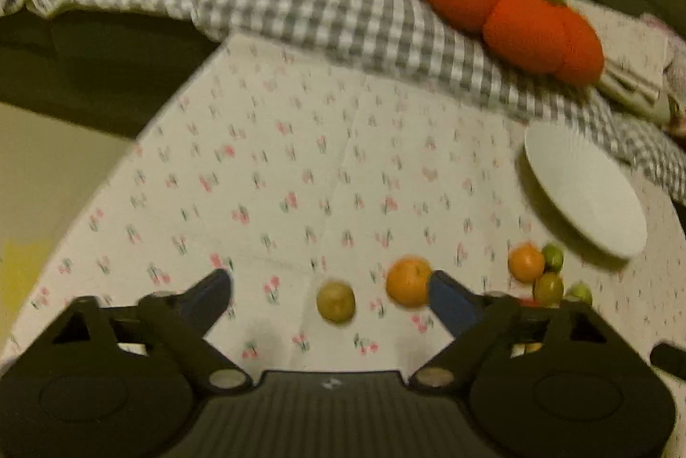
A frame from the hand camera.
What depth does the camera see the green fruit located at (335, 302) at (mm)? Answer: I'd estimate 215 millimetres.
The green fruit located at (335, 302) — how wide is it in reality (mm)? Answer: Looks like 25 millimetres.
